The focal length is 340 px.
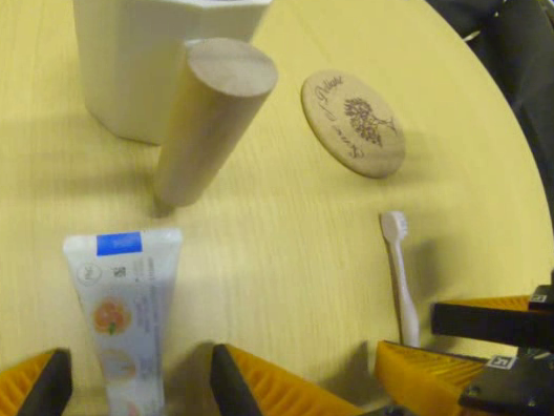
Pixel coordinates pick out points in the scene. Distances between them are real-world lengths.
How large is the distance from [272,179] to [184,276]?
0.269 feet

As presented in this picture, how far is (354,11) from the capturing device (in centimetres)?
32.9

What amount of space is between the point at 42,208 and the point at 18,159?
36 millimetres

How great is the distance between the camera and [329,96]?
24.1cm

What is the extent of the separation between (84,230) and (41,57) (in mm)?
136

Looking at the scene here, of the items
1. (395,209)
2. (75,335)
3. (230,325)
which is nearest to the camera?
(75,335)

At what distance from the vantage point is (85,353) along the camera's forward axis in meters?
0.12

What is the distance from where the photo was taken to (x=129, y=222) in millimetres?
149

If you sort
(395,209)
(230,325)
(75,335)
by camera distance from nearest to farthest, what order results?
1. (75,335)
2. (230,325)
3. (395,209)

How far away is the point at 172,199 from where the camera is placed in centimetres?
14.6

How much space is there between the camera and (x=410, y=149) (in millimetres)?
271

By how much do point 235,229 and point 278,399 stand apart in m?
0.10

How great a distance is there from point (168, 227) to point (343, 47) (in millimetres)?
251

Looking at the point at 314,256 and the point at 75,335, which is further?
the point at 314,256

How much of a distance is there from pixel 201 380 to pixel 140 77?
0.16 metres

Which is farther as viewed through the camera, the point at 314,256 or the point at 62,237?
the point at 314,256

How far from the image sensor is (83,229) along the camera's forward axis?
0.14m

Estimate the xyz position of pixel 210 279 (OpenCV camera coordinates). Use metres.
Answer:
(-0.032, 0.040, 0.161)

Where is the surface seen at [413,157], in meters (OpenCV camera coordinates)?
(0.122, -0.048, 0.270)

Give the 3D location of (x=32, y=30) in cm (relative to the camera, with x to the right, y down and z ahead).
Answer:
(-15.0, -14.7, 15.7)

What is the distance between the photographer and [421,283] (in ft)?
0.76

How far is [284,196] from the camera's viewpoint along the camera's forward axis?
0.20 metres

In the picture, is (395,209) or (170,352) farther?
(395,209)
